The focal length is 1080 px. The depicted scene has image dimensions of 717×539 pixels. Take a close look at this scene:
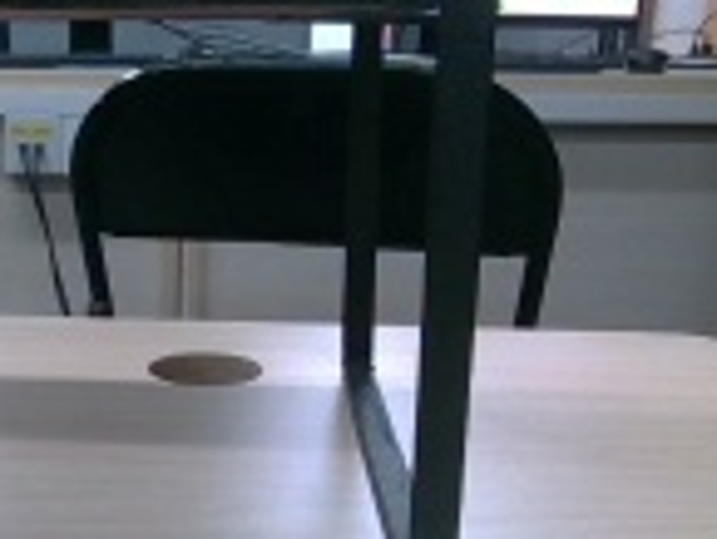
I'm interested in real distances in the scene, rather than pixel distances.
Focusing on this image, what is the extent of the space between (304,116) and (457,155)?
0.76 metres

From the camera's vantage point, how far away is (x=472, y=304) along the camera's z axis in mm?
233

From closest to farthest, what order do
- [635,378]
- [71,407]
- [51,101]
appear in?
[71,407] < [635,378] < [51,101]

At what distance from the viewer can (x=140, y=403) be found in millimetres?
459

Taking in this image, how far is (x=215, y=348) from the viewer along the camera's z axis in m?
0.55

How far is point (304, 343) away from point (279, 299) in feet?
3.35

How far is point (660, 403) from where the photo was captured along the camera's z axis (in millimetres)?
507

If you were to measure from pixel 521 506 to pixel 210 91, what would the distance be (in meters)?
0.66

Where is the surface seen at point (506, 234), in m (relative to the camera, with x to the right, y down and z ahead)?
(0.128, -0.029, 1.037)

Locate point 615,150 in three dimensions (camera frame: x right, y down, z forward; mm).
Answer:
(338, -157, 1601)

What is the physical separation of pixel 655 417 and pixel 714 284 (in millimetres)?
1215

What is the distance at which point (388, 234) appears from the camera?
1.02m

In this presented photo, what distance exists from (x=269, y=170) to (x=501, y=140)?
0.20 m

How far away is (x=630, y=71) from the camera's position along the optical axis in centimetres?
164.9

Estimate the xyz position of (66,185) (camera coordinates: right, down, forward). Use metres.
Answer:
(-0.433, -0.128, 1.572)

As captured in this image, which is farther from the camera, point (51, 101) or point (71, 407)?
point (51, 101)

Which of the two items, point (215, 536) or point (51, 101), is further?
point (51, 101)

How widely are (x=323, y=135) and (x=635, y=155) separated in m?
0.74

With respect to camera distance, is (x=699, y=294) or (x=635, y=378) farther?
(x=699, y=294)

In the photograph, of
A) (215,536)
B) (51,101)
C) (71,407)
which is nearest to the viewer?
(215,536)

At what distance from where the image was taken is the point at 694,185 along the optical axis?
1.61 m

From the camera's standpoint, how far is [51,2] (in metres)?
0.27

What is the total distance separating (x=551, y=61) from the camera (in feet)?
5.90
